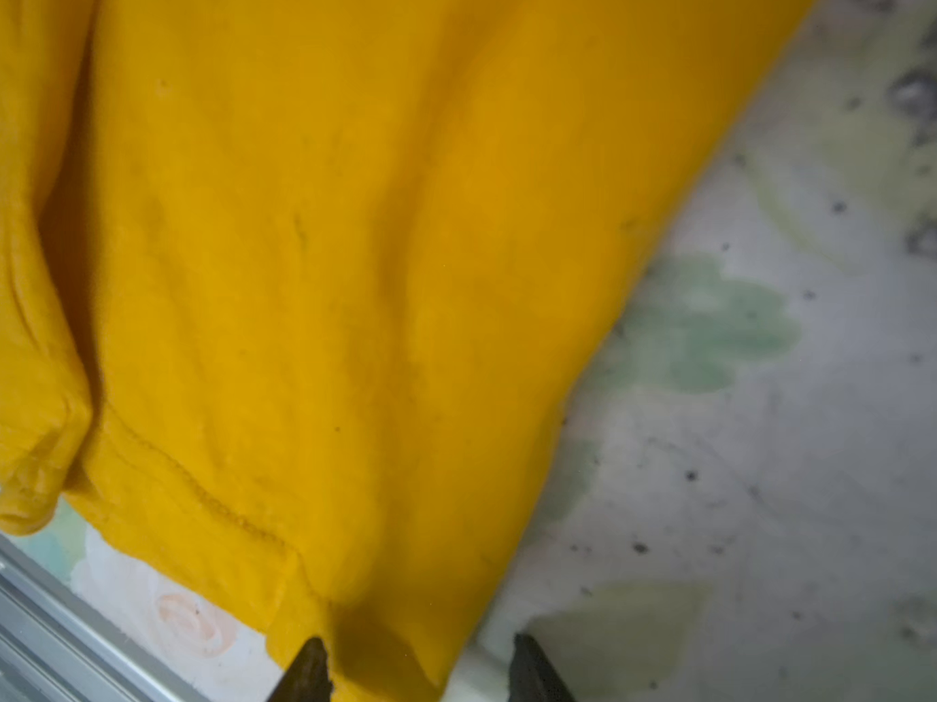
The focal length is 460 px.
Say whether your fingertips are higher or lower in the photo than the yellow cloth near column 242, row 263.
lower

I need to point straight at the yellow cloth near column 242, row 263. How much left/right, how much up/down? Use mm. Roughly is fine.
left by 32 mm; up by 70 mm

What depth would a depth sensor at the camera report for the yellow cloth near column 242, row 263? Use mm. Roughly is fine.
86 mm

